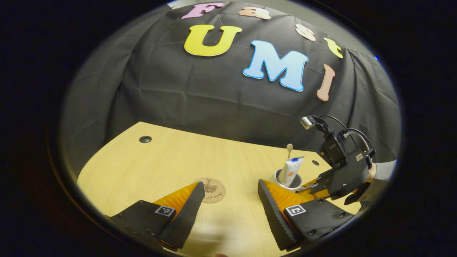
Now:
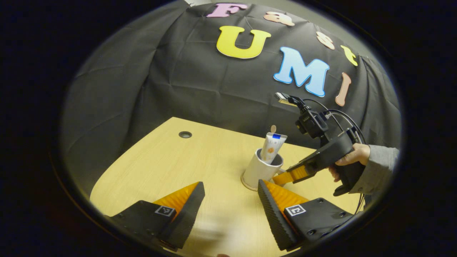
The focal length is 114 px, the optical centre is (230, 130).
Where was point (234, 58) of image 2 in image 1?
[201, 57]
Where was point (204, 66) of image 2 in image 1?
[170, 67]
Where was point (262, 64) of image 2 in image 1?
[231, 60]
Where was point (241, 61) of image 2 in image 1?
[208, 59]
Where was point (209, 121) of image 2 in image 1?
[176, 124]
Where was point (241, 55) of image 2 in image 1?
[208, 53]
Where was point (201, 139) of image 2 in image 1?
[161, 143]
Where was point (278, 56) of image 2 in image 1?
[249, 50]
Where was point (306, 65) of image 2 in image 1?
[280, 57]
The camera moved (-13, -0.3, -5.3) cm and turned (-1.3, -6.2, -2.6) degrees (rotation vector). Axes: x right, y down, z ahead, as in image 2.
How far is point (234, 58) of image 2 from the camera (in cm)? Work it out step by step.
Match in image 1: (201, 57)
Lens distortion: too large to triangulate
Estimated depth ≈ 62.2 cm
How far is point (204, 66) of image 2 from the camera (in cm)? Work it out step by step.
Match in image 1: (170, 67)
Lens distortion: too large to triangulate
Estimated depth ≈ 64.4 cm
